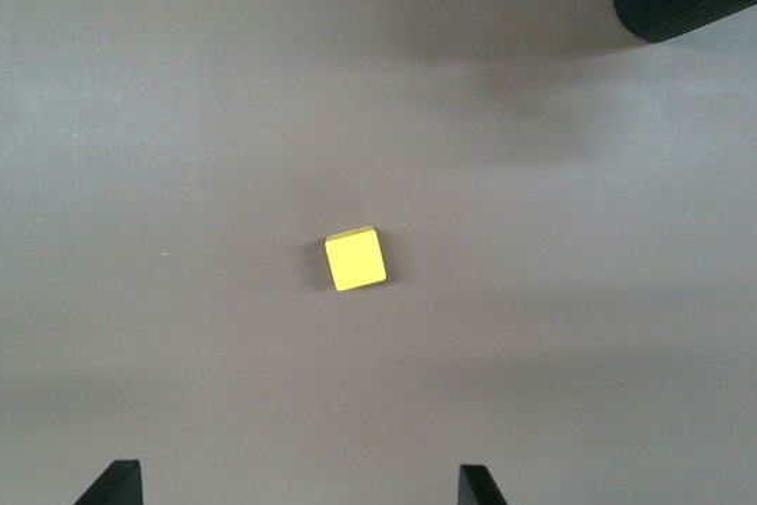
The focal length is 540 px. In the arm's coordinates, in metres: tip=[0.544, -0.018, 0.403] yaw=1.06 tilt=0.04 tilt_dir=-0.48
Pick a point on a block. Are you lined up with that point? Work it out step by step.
Block: pixel (354, 260)
Going straight down, the gripper lands at: (326, 276)
Error right in the picture ≈ 0.028 m
Error up in the picture ≈ 0.023 m
Picture right, in the arm's axes = (cos(yaw), sin(yaw)) = (cos(1.06), sin(1.06)) = (0.489, 0.872)
Picture up, in the arm's axes = (-sin(yaw), cos(yaw)) = (-0.872, 0.489)
Move = error right · picture right + error up · picture up = 0.028 · (0.489, 0.872) + 0.023 · (-0.872, 0.489) = (-0.006, 0.036) m
New position = tip + move = (0.544, -0.018) + (-0.006, 0.036) = (0.538, 0.018) m
Length of the move = √((-0.006)² + 0.036²) = 0.036 m
Lined up (within 0.02 m)? 0.036 ≥ 0.02, so no
